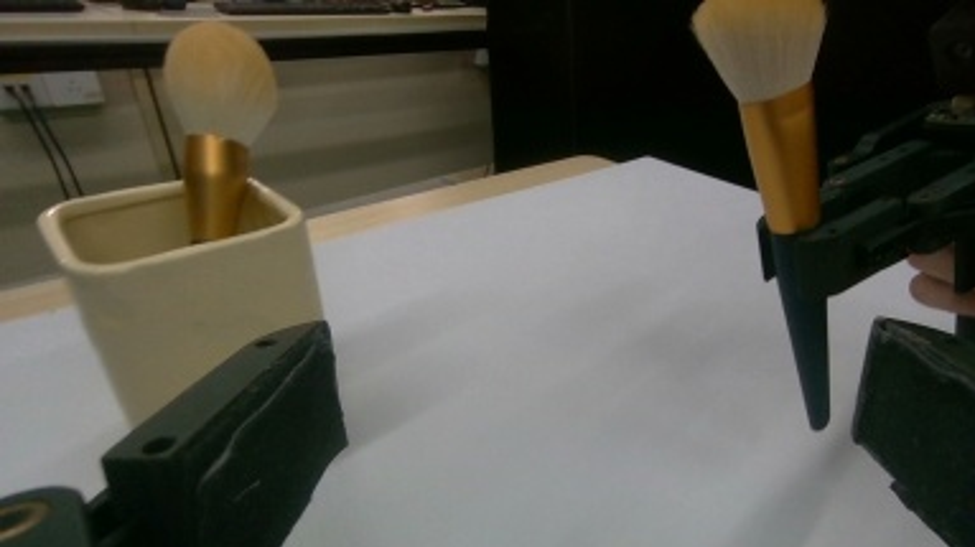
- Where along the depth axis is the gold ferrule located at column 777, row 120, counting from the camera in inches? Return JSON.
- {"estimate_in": 6}
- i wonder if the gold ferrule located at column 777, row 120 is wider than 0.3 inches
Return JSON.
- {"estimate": true}
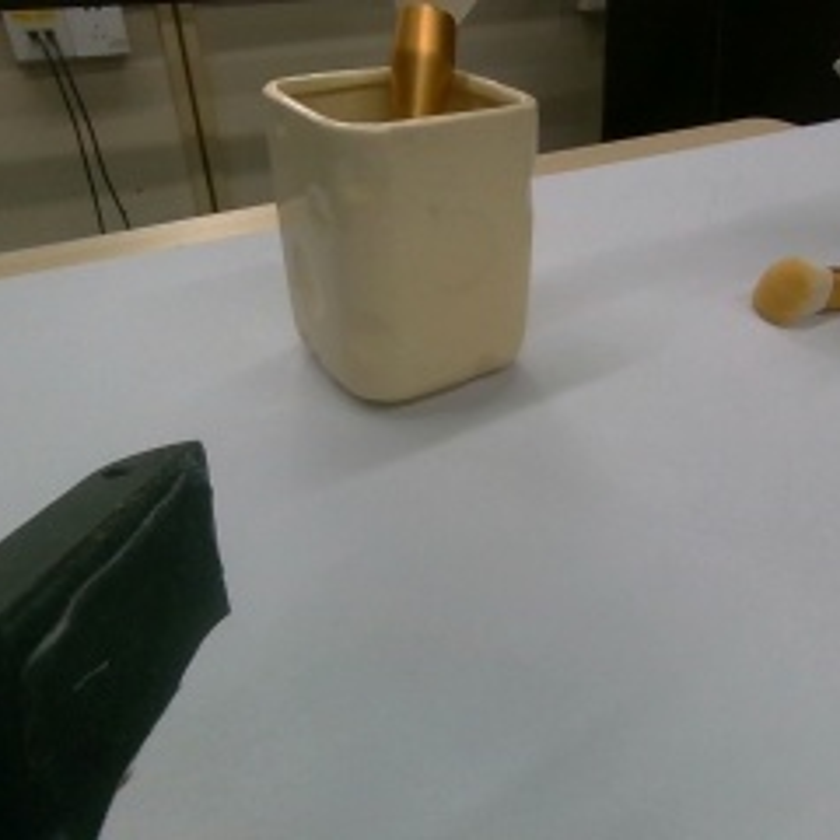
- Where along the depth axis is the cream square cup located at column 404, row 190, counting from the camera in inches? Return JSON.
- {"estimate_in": 10}
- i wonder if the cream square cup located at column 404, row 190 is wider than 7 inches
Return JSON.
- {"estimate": false}
